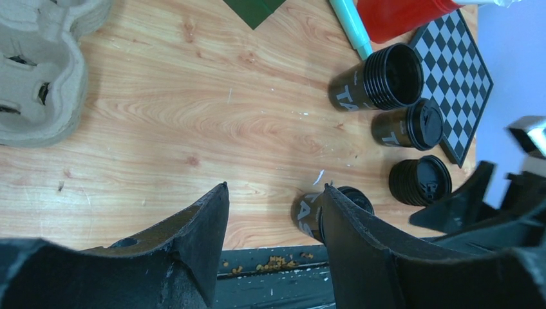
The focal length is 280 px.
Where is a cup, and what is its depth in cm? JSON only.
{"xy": [382, 84], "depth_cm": 37.1}
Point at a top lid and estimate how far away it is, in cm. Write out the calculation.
Location: (425, 119)
Endpoints: (424, 99), (427, 149)
Span in pixels = √((427 − 424)² + (149 − 99)²) = 50 px
True span ≈ 8.2 cm
Distance = focal length × true span ÷ span in pixels = 280 × 8.2 ÷ 50 = 45.9 cm
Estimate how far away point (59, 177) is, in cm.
28.6
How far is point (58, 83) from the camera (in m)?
0.224
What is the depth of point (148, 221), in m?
0.329
